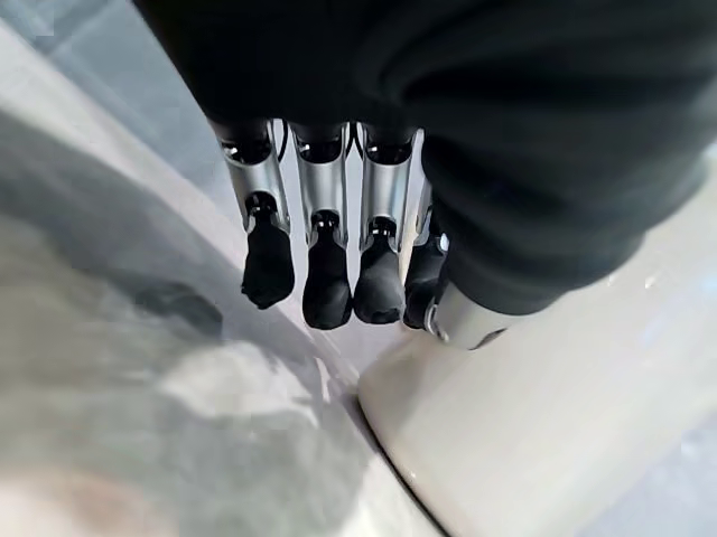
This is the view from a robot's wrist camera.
The estimated depth of the spot at pixel column 28, row 323 from the camera is six centimetres.
Relative to the camera, the spot at pixel column 407, row 458 sits at a depth of fifteen centimetres.
As the crow flies, the spot at pixel column 550, row 478 to the spot at pixel column 28, row 323 is eighteen centimetres.
The camera sees the spot at pixel column 422, row 440 at a depth of fifteen centimetres.
Between the spot at pixel column 550, row 478 and the spot at pixel column 700, row 175, the nearer to the camera turns out to be the spot at pixel column 700, row 175.
Of the spot at pixel column 320, row 220 and the spot at pixel column 93, row 220, the shallower in depth is the spot at pixel column 93, row 220.
